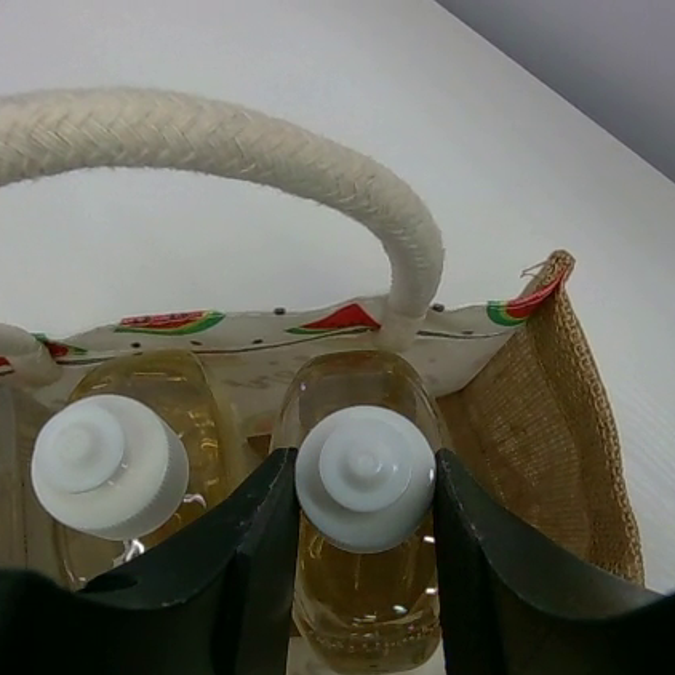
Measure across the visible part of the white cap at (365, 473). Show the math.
Real size ≈ 2.9 cm
Opposite edges: (365, 407), (365, 552)
Size in the image = 552 - 407 = 145 px
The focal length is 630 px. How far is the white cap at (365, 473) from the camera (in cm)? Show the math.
Distance from the camera = focal length × real size / size in the image = 630 × 2.9 / 145 = 12.6 cm
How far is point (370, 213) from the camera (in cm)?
9.5
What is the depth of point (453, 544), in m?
0.106
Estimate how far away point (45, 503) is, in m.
0.130
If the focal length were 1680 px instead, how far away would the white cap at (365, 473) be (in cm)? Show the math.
Distance from the camera = focal length × real size / size in the image = 1680 × 2.9 / 145 = 33.6 cm
